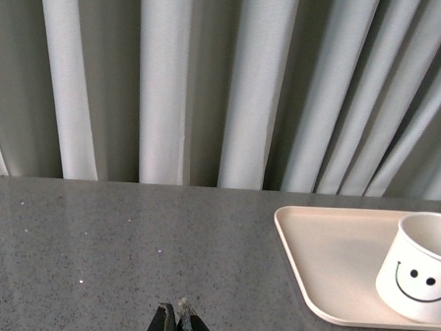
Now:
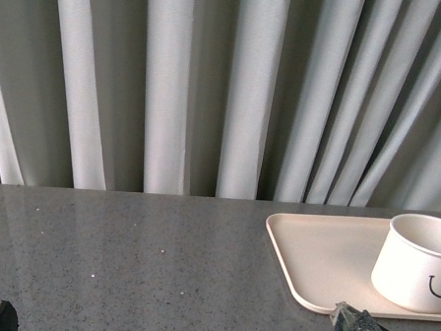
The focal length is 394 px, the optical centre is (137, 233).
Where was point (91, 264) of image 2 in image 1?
[79, 267]
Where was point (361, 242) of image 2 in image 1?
[379, 239]
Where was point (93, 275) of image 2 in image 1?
[81, 280]
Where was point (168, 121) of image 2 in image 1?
[165, 104]
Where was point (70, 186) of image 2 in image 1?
[58, 176]
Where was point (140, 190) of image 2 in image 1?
[135, 180]
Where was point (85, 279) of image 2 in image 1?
[72, 285]
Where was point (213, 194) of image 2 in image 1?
[215, 184]
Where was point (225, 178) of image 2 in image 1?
[229, 167]
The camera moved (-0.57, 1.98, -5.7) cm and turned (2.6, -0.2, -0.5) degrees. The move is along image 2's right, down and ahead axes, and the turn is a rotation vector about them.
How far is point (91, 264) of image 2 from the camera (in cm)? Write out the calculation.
Match in image 1: (79, 267)
Lens distortion: small
Corrected for the turn = (79, 267) rotated by (-2.6, 0.2, 0.5) degrees = (80, 285)
Parallax in y = 285 - 264 = 21 px
Pixels from centre = 285 - 233 = 52 px
Depth = (focal length * move down - pixels from centre * move ahead) / parallax = (394 * 1.98 - 52 * (-5.7)) / 21 = (780.12 - (-296.4)) / 21 = 1076.52 / 21 = 51.3 cm
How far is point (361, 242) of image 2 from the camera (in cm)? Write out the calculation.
Match in image 1: (379, 239)
Lens distortion: small
Corrected for the turn = (379, 239) rotated by (-2.6, 0.2, 0.5) degrees = (381, 259)
Parallax in x = 381 - 361 = 20 px
Pixels from centre = 381 - 137 = 244 px
Depth = (focal length * move right - pixels from centre * move ahead) / parallax = (394 * (-0.57) - 244 * (-5.7)) / 20 = (-224.58 - (-1390.8)) / 20 = 1166.22 / 20 = 58.3 cm
